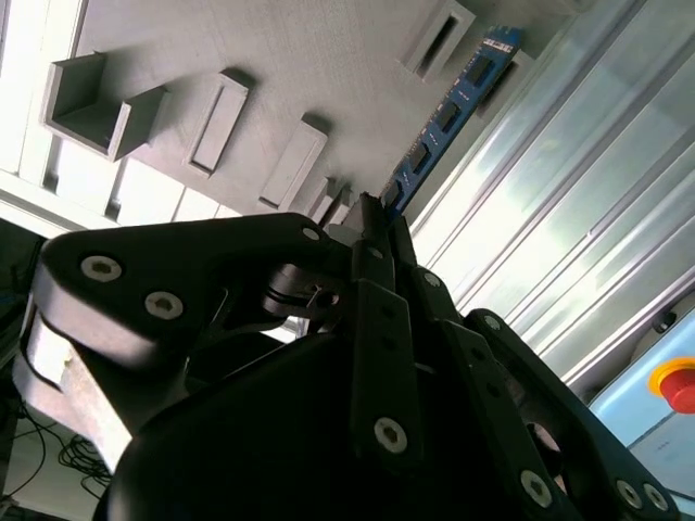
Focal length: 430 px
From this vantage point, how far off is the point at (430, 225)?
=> approx. 27.6 centimetres
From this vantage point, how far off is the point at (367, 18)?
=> approx. 21.2 centimetres
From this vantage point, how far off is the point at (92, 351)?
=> approx. 6.9 centimetres
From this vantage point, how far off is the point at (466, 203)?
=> approx. 26.8 centimetres
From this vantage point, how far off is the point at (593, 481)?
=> approx. 8.3 centimetres
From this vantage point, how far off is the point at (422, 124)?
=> approx. 23.9 centimetres
